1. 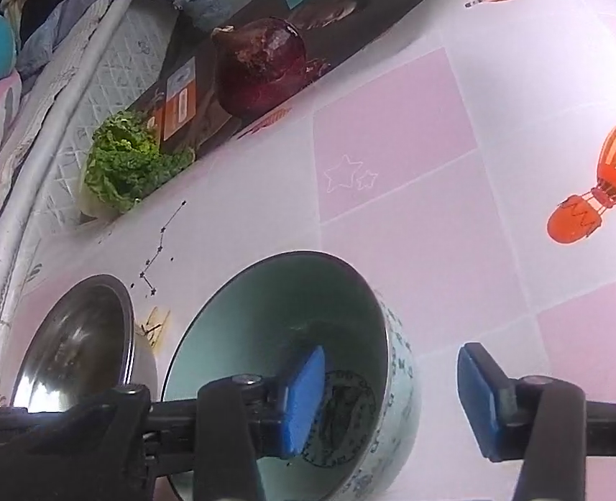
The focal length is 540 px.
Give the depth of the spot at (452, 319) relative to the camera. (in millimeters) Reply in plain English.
I'd say 219 mm.

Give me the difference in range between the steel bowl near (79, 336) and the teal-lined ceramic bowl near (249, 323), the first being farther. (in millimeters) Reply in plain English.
I'd say 171 mm.

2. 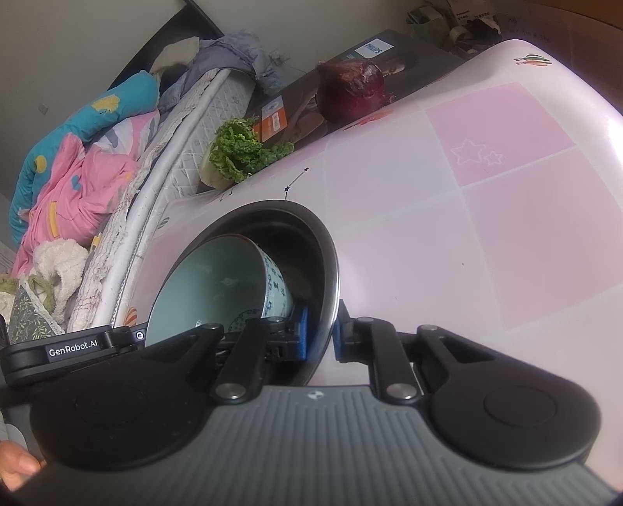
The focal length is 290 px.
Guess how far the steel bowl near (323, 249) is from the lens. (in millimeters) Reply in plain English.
147 mm, roughly.

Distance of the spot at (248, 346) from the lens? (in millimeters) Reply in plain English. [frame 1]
Maybe 192 mm.

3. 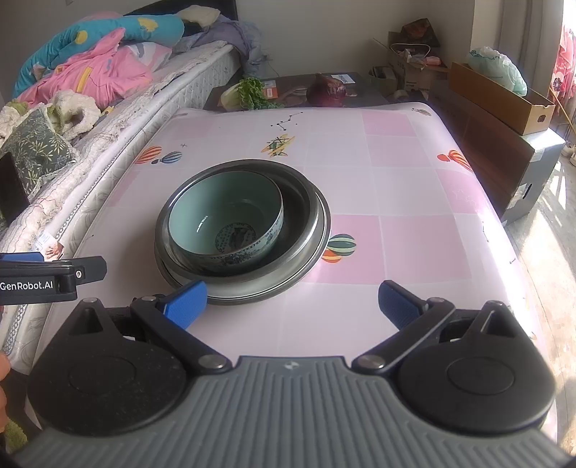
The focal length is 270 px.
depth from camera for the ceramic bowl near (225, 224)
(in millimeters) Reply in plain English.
Maybe 302 mm.

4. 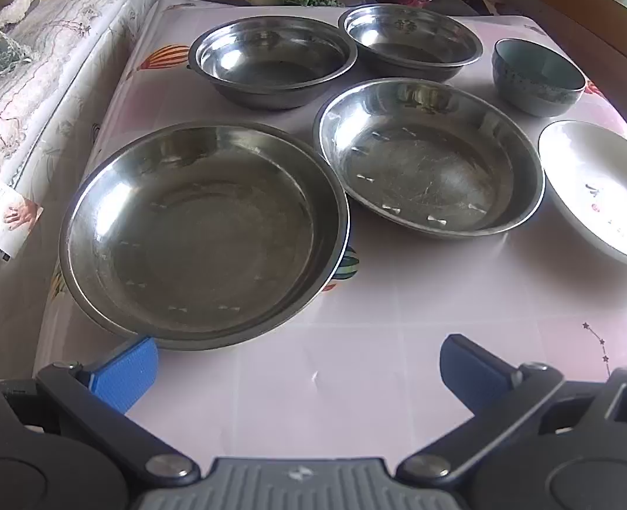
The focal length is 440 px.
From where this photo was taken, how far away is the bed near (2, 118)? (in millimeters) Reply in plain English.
Roughly 304 mm.

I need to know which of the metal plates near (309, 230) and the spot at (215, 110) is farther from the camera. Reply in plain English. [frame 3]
That's the spot at (215, 110).

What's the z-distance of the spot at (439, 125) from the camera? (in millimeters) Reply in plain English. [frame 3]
Looks like 483 mm.

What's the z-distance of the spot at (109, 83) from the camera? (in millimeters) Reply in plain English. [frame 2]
Estimated at 1336 mm.

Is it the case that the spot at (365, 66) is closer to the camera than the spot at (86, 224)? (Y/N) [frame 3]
N

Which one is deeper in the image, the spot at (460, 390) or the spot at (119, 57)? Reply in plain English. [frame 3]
The spot at (119, 57) lies farther out.

